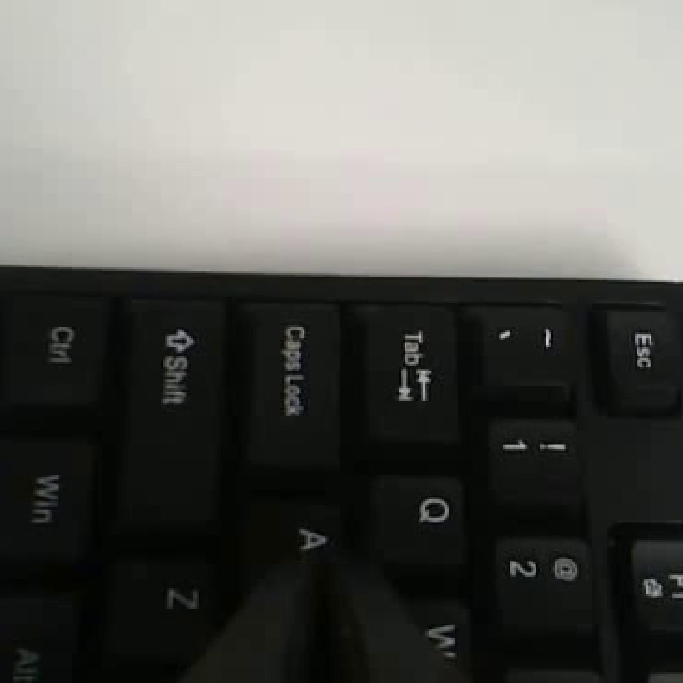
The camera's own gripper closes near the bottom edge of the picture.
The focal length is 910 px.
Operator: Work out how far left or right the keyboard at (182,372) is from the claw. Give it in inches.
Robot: Best guess: 0.8 in to the left.
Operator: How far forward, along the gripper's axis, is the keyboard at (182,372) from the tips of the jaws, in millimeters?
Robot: Roughly 37 mm ahead of the tips.
